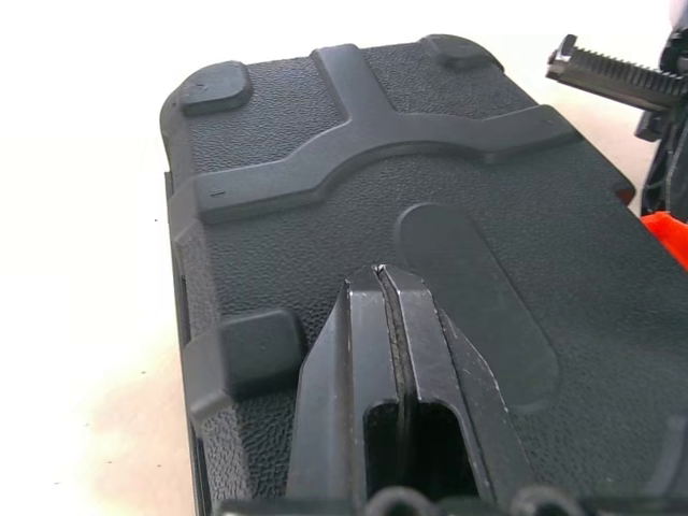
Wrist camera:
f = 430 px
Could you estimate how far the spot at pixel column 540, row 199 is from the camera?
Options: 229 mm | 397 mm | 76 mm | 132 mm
132 mm
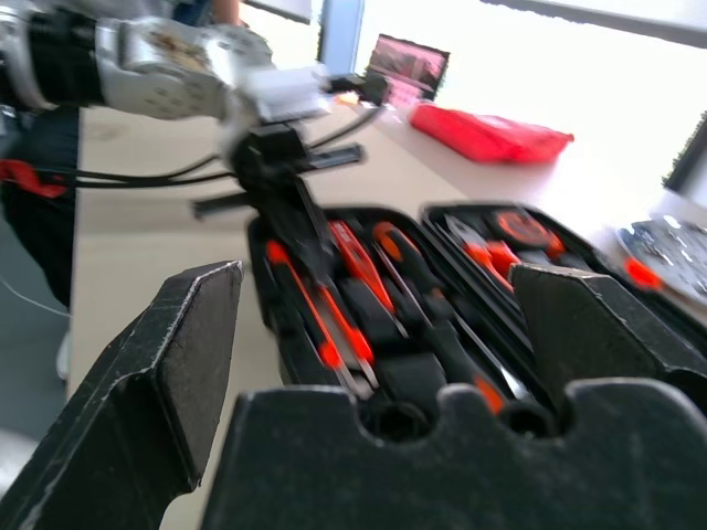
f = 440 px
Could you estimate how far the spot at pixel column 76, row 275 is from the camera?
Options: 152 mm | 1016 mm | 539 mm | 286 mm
286 mm
